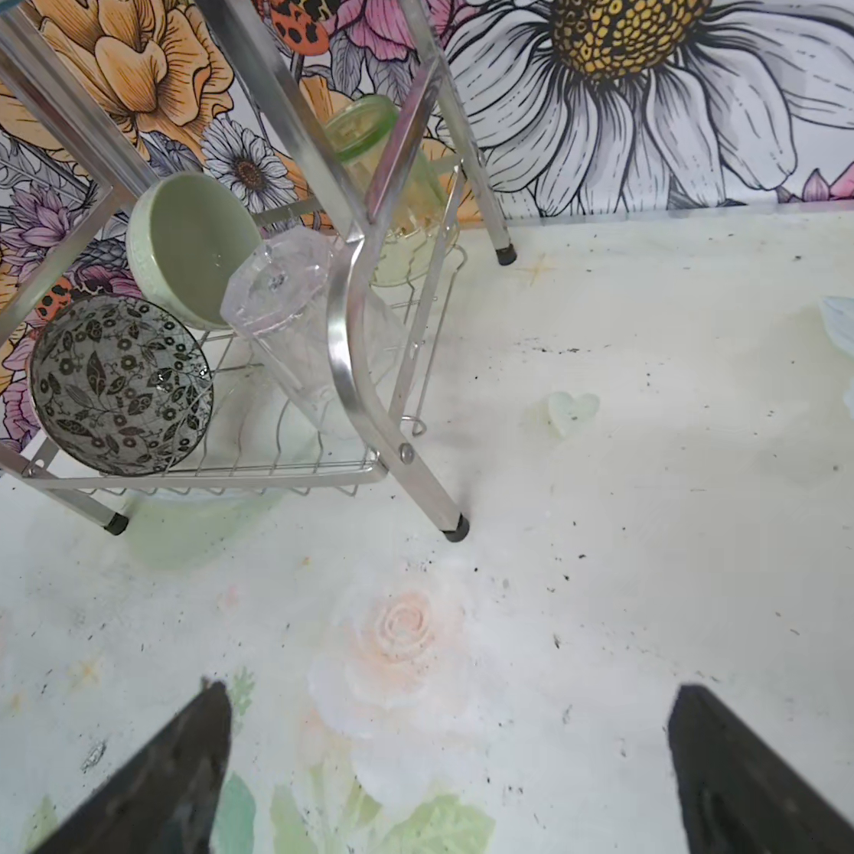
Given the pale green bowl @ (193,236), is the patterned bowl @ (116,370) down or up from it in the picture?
down
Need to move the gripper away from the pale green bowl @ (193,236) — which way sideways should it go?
right
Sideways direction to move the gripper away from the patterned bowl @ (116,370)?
right
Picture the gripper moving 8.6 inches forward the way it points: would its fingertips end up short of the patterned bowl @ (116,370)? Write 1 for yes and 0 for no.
1
